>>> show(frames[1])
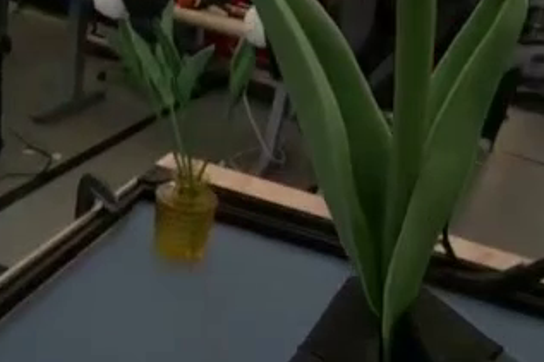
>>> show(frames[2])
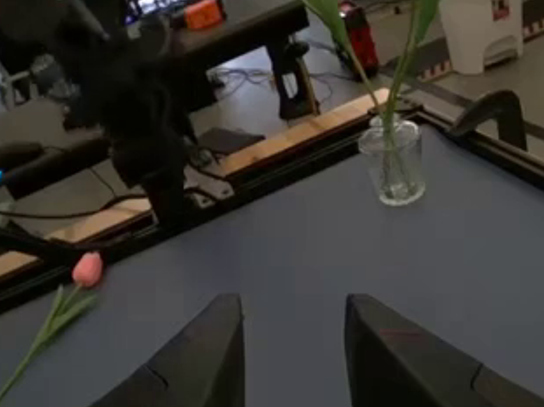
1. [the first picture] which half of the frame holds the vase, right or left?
left
